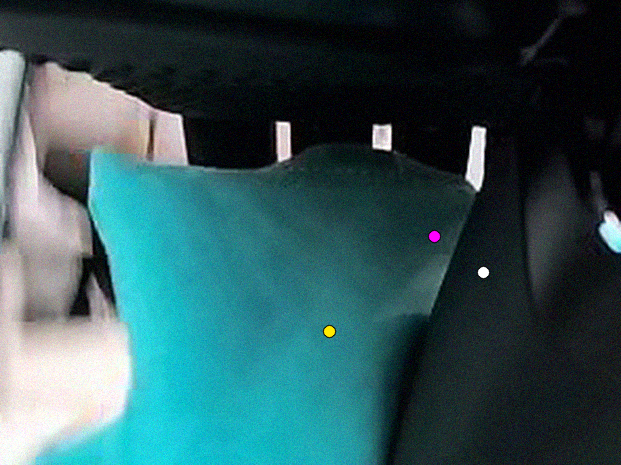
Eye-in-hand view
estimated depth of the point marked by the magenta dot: 8 centimeters
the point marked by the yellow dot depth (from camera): 8 centimeters
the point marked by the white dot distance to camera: 6 centimeters
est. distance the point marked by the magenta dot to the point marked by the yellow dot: 2 centimeters
